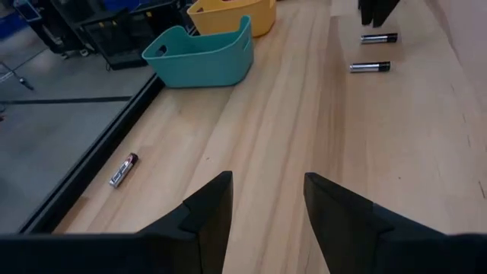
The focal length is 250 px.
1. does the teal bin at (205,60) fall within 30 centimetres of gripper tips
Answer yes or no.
yes
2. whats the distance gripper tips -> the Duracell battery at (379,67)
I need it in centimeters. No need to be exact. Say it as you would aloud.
twenty-five centimetres
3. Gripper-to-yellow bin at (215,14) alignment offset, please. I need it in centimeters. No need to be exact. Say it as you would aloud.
left by six centimetres, up by eleven centimetres
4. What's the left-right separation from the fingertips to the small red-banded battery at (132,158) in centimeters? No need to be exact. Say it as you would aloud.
left by fourteen centimetres
